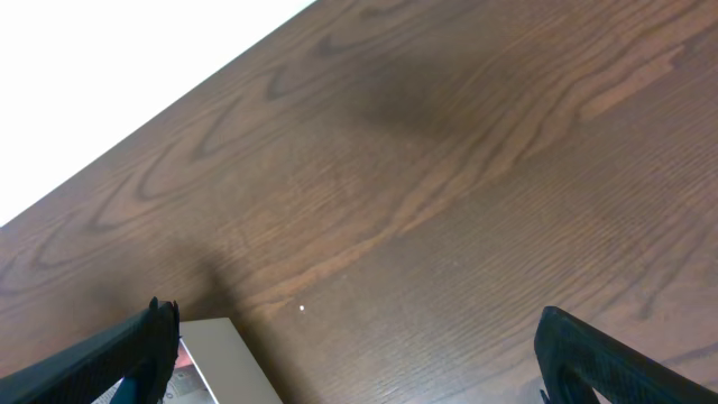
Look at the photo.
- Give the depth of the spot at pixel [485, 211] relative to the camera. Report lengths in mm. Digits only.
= 384
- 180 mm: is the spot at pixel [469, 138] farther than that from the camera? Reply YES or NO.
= YES
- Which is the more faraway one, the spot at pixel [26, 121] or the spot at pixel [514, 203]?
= spot at pixel [26, 121]
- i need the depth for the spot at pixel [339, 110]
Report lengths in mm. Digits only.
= 464
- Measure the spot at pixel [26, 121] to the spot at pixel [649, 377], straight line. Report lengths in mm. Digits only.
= 669
